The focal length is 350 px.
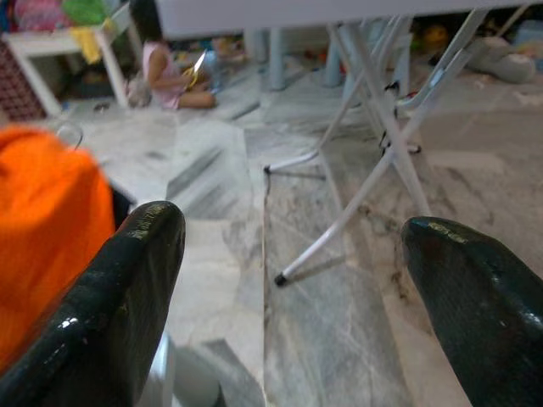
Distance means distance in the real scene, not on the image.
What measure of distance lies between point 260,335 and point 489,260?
2.802 ft

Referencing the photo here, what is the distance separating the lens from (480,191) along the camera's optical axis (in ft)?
3.804

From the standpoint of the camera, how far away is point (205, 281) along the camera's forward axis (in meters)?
0.982

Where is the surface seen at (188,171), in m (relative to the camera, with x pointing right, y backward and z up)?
(-0.344, -1.371, 0.131)

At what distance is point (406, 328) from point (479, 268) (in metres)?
0.879

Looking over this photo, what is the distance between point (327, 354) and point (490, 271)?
2.718 feet

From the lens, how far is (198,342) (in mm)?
855

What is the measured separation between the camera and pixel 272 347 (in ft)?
2.745

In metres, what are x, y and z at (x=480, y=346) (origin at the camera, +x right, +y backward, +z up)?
(0.042, -0.070, -0.029)

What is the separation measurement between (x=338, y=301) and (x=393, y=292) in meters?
0.148

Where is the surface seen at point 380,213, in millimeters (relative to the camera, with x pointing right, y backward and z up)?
(346, -1126, -29)

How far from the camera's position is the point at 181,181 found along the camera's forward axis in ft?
4.356

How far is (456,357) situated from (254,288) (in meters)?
0.904

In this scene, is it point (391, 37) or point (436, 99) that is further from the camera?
point (391, 37)

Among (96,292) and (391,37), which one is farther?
(391,37)

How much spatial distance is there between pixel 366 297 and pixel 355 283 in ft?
0.161

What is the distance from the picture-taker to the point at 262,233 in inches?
43.44

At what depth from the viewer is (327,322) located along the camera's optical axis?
0.870 meters

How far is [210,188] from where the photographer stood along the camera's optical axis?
128.5 cm

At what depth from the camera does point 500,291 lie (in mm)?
64

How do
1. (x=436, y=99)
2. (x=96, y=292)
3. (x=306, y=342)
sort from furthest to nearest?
1. (x=306, y=342)
2. (x=436, y=99)
3. (x=96, y=292)

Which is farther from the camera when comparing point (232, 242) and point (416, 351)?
point (232, 242)

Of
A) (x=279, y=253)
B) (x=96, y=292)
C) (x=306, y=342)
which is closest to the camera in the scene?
(x=96, y=292)
